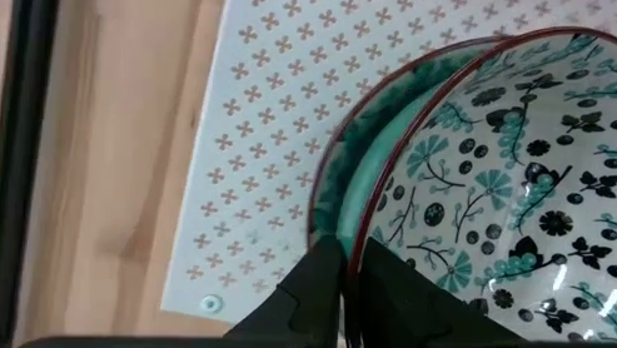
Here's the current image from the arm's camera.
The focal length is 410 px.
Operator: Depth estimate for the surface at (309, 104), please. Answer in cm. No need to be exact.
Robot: 18 cm
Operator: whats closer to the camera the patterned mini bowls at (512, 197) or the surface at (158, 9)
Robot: the patterned mini bowls at (512, 197)
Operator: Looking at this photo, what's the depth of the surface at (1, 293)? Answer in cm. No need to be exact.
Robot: 31 cm
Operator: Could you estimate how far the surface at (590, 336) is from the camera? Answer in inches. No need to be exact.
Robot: 5 in
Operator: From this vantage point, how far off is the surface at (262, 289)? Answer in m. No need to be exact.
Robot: 0.19 m
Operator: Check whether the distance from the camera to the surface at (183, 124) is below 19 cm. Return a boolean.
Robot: false
